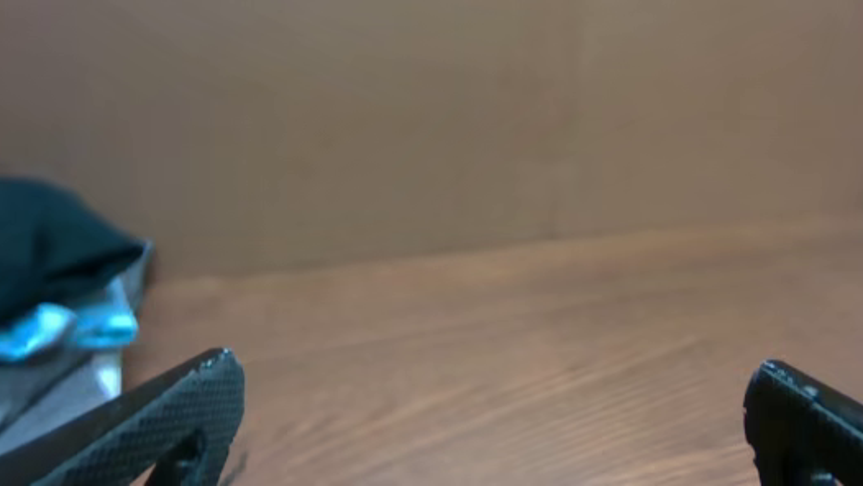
**how much do we shift the wrist sideways to center the fingers on the cloth @ (50, 253)**
left by 31.9 centimetres

**fingertips to the cloth @ (50, 253), forward component along the gripper's axis only?**
24.5 centimetres

